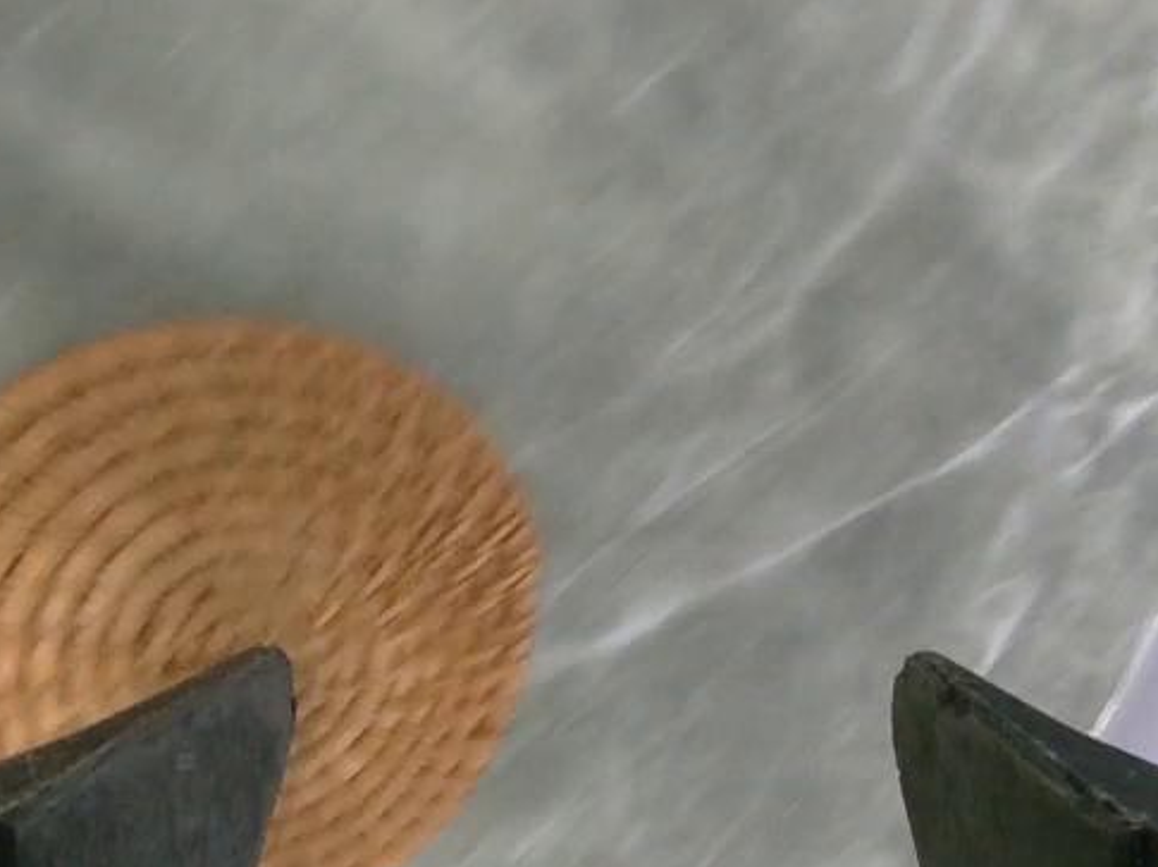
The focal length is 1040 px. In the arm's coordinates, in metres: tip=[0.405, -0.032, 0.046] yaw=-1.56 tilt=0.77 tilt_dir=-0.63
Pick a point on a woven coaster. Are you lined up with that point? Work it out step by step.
Woven coaster: at (220, 490)
Going straight down, the gripper lands at: (497, 606)
Error right in the picture ≈ -0.043 m
Error up in the picture ≈ 0.025 m
Picture right, in the arm's axes = (cos(yaw), sin(yaw)) = (cos(-1.56), sin(-1.56)) = (0.011, -1.000)
Picture up, in the arm's axes = (-sin(yaw), cos(yaw)) = (1.000, 0.011)
Move = error right · picture right + error up · picture up = -0.043 · (0.011, -1.000) + 0.025 · (1.000, 0.011) = (0.025, 0.043) m
New position = tip + move = (0.405, -0.032) + (0.025, 0.043) = (0.430, 0.011) m
Distance to move = √(0.025² + 0.043²) = 0.050 m
Lined up (within 0.02 m)? 0.050 ≥ 0.02, so no
